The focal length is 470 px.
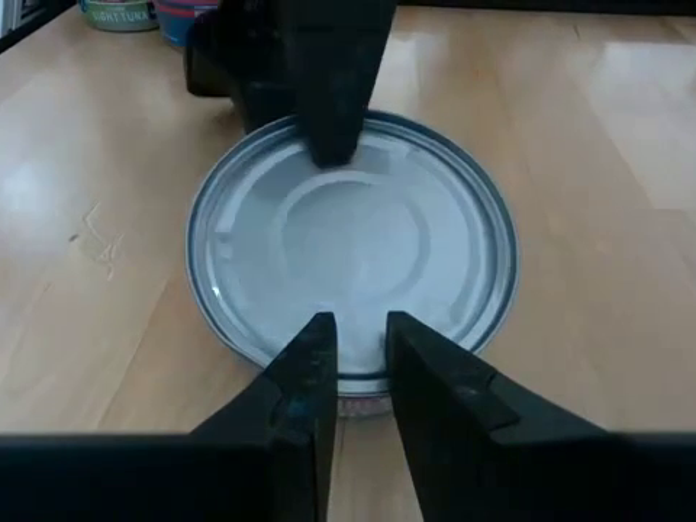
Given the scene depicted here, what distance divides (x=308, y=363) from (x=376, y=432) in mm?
81

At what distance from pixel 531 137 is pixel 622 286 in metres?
0.11

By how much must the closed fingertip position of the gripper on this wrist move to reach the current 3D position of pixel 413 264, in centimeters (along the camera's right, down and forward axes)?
(1.6, -1.7, 1.5)

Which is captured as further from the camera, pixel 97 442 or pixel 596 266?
pixel 596 266

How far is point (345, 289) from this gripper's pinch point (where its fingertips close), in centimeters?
1.4

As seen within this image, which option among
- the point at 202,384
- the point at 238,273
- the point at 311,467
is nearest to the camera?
the point at 311,467

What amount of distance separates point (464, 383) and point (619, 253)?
0.574ft

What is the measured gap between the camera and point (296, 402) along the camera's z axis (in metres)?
0.07

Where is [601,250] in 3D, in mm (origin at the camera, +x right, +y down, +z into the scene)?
(110, -5, 215)

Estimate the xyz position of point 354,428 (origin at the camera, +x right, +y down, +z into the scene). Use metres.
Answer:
(0.002, 0.053, 0.148)

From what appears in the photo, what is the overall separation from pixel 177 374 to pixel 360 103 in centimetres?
10.7

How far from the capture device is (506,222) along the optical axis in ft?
0.43

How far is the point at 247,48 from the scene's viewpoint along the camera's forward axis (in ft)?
0.64

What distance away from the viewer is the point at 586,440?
0.134ft

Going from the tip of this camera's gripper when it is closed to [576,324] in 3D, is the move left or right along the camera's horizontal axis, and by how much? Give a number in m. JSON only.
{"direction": "right", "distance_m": 0.085}

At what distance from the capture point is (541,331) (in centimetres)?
18.2

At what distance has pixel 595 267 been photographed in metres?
0.21

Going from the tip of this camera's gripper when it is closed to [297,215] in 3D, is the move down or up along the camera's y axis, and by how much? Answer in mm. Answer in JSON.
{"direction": "up", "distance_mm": 30}

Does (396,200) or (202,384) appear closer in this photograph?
(396,200)

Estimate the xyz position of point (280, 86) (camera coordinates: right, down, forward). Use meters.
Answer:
(-0.026, -0.066, 0.175)

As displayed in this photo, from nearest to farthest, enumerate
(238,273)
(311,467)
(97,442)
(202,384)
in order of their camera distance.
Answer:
(97,442)
(311,467)
(238,273)
(202,384)

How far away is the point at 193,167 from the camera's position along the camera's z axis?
242 millimetres

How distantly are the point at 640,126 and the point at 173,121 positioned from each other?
27.6cm

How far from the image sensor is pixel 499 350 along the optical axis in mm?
174

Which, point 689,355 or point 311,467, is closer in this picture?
point 311,467

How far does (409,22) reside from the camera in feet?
1.27

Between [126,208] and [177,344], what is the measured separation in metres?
0.09
